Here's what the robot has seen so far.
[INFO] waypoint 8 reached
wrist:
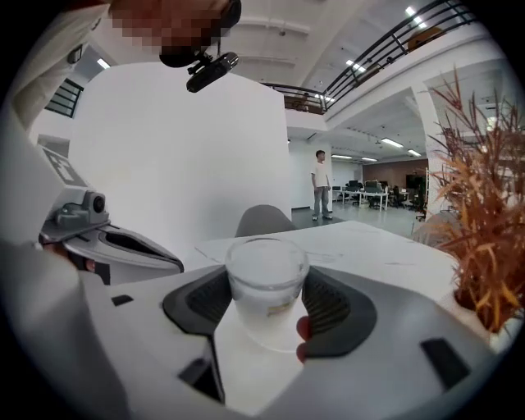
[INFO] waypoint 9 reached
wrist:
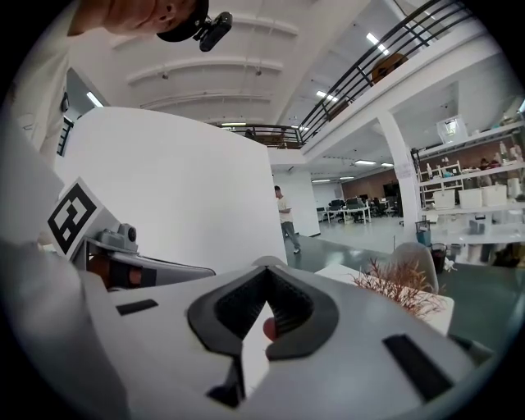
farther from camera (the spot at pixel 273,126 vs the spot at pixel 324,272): The spot at pixel 273,126.
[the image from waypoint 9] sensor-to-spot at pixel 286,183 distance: 4.64 m.
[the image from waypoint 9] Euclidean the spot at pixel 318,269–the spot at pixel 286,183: 3.35 m.
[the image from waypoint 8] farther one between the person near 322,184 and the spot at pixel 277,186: The person near 322,184.
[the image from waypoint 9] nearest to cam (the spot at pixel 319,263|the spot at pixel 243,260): The spot at pixel 243,260.
